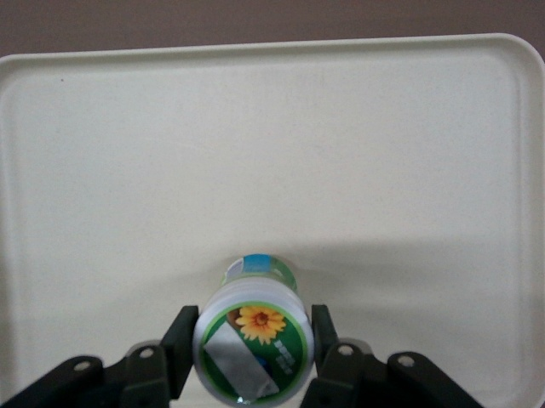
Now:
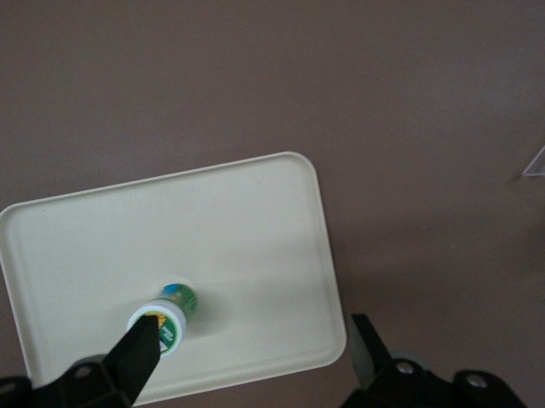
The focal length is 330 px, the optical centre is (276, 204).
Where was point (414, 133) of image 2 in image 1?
out of view
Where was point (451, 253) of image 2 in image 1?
out of view
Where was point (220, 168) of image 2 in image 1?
[375, 52]
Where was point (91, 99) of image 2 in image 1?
out of view
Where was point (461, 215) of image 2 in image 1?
out of view
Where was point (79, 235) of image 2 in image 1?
[114, 131]
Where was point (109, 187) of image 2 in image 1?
[179, 54]
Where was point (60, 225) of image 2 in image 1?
[86, 109]
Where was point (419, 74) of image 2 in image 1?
out of view
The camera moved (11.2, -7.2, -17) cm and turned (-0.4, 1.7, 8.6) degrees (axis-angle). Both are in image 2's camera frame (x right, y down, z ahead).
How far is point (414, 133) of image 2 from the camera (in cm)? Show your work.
In image 1: out of view, so can't triangulate
Depth ≈ 40.7 cm
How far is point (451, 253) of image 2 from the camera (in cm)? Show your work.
In image 1: out of view, so can't triangulate
Depth ≈ 41.7 cm
